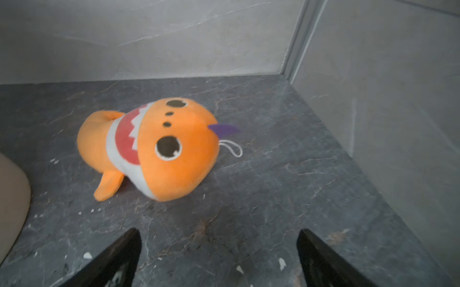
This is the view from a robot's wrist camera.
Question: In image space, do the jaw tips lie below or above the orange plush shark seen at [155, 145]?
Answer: In the shot, the jaw tips are below the orange plush shark seen at [155, 145].

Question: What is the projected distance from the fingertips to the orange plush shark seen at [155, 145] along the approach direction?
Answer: About 7.4 cm along the axis.

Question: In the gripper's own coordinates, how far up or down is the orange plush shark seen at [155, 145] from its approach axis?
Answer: 1.8 cm up in the tool frame.

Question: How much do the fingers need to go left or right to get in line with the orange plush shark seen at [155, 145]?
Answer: Roughly 5.8 cm left.

